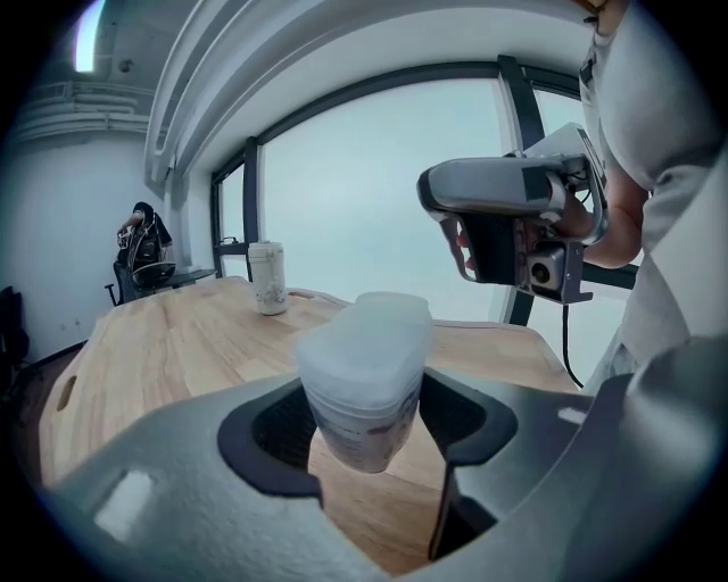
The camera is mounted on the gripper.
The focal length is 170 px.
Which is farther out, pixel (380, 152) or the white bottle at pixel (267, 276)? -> pixel (380, 152)
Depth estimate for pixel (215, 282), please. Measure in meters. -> 0.738 meters
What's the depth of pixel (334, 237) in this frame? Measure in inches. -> 35.4 inches
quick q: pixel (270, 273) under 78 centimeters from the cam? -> yes
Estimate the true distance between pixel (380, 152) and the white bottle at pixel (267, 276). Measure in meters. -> 0.745 meters
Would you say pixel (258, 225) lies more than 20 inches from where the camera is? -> yes
